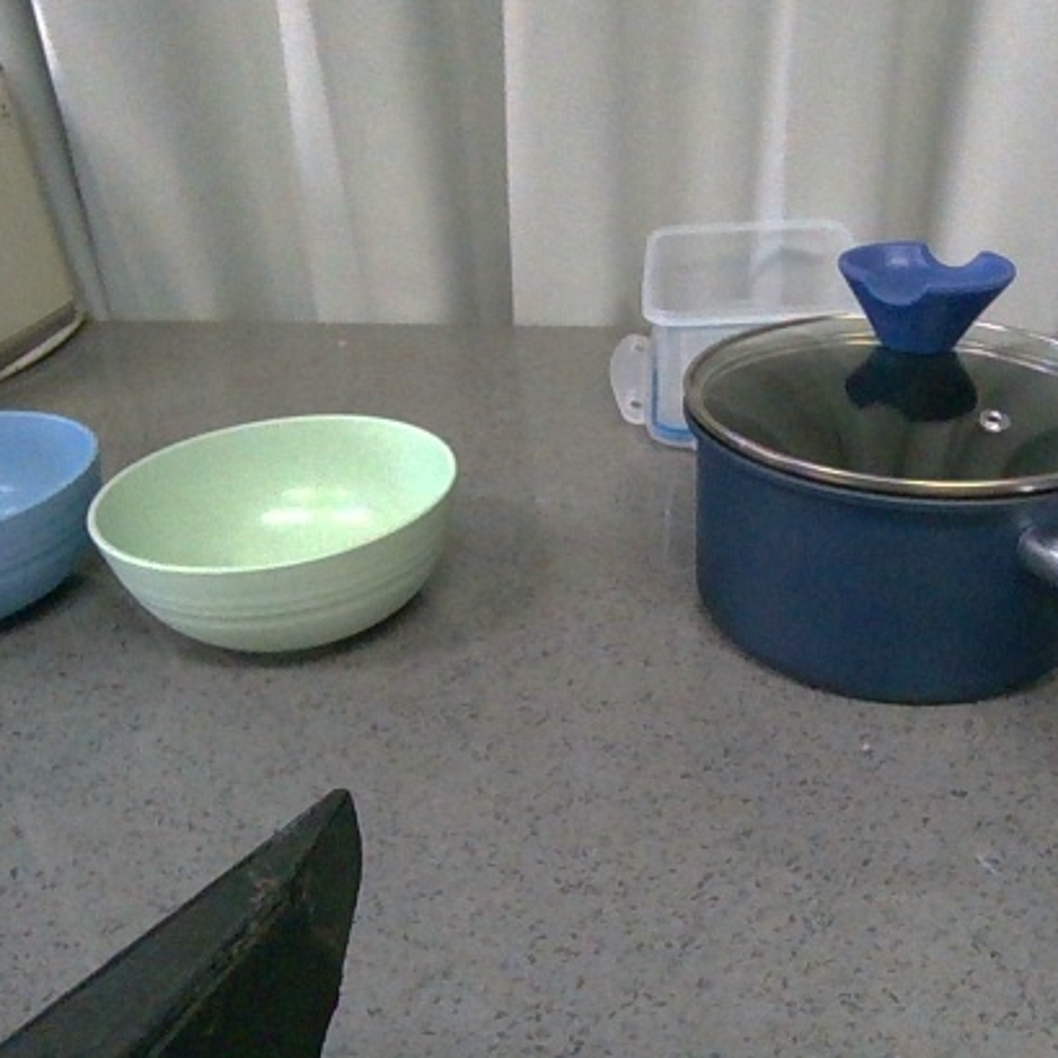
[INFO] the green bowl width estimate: 12.3 cm
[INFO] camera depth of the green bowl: 43.9 cm
